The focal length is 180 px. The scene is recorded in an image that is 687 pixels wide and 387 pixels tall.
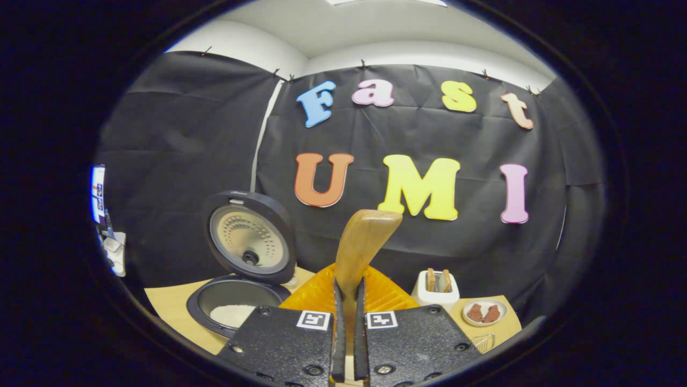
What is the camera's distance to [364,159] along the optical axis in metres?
0.78

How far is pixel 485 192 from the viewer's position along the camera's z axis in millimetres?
566

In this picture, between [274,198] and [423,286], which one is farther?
[274,198]

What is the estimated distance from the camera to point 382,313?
66 millimetres

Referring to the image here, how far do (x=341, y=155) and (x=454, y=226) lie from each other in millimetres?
619

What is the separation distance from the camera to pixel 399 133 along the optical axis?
0.75 m

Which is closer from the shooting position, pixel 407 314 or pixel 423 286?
pixel 407 314

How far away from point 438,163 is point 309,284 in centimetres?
75.7

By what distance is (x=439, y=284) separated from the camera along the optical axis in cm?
41.1

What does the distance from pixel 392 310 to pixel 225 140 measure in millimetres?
1155

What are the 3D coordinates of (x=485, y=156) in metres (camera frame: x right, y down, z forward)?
(0.655, -0.213, 0.582)

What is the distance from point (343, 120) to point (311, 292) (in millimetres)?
869

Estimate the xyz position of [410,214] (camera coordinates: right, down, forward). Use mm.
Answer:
(276, 83, 694)

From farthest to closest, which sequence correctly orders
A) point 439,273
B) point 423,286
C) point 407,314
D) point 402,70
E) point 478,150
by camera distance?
point 402,70
point 478,150
point 439,273
point 423,286
point 407,314

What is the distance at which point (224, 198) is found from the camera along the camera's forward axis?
0.880 ft

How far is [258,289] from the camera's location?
0.981 ft

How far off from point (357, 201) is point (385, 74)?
2.923 ft

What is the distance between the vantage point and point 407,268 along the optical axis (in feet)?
2.15

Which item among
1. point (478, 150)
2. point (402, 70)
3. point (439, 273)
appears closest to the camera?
point (439, 273)

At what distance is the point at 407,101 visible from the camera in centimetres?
74.6

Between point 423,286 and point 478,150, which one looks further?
point 478,150

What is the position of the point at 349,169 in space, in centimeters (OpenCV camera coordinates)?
(2.0, -14.5, 78.1)

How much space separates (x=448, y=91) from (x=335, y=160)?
2.674 ft
